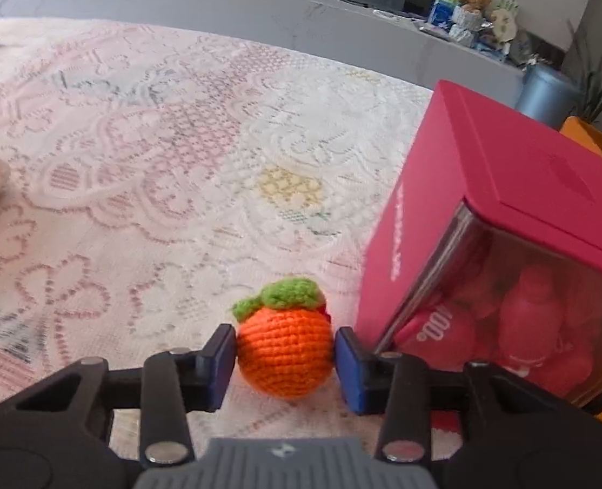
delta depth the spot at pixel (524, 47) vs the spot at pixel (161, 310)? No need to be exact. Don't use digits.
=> one thousand three hundred thirty-nine millimetres
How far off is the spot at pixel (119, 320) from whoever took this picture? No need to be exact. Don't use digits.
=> one hundred eighty millimetres
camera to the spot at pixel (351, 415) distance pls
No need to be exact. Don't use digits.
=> one hundred seventy-three millimetres
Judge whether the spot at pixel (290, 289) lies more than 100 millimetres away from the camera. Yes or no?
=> yes
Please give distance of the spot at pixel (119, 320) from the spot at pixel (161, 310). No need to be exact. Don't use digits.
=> twenty-two millimetres
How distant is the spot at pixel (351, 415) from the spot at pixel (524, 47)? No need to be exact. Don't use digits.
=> one thousand nine hundred seventy-five millimetres
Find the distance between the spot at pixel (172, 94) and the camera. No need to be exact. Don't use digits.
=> three hundred fifty millimetres
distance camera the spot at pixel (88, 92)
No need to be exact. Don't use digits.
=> three hundred thirty millimetres
